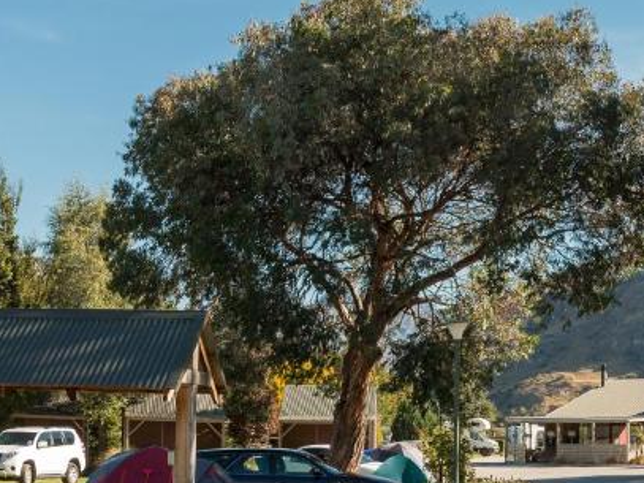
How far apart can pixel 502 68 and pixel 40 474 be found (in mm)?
19156

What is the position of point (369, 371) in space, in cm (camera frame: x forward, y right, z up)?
(2902, 103, -284)

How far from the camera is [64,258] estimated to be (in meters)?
56.2

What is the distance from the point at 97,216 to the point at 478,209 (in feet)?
115

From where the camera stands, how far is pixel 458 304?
31.2 metres

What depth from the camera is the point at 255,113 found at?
87.2ft

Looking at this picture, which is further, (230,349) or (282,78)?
(230,349)

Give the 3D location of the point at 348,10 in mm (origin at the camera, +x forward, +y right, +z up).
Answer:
(28047, 560, 4884)

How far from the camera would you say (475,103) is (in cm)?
2677

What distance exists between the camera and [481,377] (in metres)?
33.6

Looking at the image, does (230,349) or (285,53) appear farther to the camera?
(230,349)

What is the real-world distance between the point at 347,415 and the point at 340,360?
2080 mm

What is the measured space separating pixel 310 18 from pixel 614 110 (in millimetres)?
6605

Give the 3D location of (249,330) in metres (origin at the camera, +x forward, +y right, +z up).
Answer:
(28.78, -1.59, -1.93)

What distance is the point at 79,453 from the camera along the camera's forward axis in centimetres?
3999

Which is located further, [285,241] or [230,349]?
[230,349]

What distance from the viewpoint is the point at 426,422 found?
210 ft

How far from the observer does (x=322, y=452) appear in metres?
36.7

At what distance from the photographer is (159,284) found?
31.0m

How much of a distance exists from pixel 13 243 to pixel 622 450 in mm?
36144

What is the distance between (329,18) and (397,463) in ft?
32.8
